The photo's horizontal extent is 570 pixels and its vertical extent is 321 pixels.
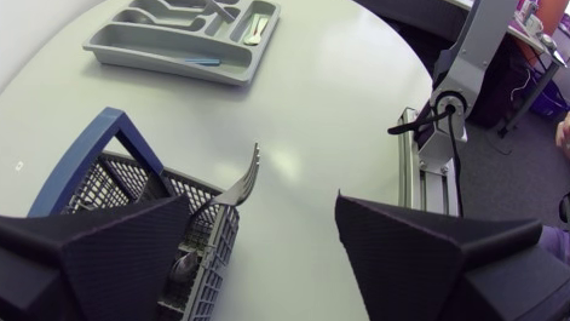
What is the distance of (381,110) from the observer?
46.3cm

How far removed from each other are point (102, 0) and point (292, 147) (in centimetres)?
83.0

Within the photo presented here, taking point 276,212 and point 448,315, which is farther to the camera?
point 276,212

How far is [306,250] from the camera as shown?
327 mm

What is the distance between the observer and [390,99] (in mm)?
480

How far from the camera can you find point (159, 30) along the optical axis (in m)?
0.446

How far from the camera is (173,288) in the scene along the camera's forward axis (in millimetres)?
277

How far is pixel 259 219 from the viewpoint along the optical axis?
0.341m

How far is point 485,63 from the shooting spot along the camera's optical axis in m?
0.242

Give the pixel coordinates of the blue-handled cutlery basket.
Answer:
(147, 195)

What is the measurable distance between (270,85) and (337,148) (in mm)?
162

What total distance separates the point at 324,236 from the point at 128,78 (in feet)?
1.432

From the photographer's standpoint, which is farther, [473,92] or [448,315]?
[473,92]

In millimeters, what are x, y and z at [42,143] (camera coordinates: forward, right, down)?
(344, -423, -16)

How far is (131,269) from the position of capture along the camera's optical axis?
0.201 feet

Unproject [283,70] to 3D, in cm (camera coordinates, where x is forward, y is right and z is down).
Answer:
(48.8, -0.1, -16.5)

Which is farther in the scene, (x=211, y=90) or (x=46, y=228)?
(x=211, y=90)

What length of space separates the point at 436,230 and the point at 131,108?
46.9 cm
